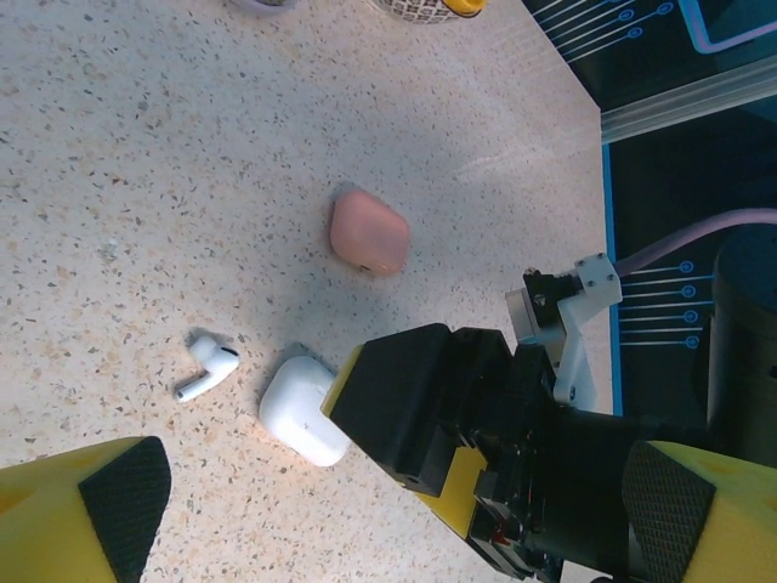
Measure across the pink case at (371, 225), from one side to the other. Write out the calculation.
Real size ≈ 4.5 cm
Edge pixels: (352, 265), (383, 203)
Apparent size = sqrt((383 - 352)^2 + (265 - 203)^2) = 69 px
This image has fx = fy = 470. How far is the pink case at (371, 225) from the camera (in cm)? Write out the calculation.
Distance = focal length * real size / apparent size = 470 * 4.5 / 69 = 30.7 cm
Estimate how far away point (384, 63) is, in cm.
35.0
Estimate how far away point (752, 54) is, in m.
0.632
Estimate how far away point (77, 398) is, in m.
0.184
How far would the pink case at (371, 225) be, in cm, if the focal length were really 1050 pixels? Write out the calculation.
Distance = focal length * real size / apparent size = 1050 * 4.5 / 69 = 68.5 cm
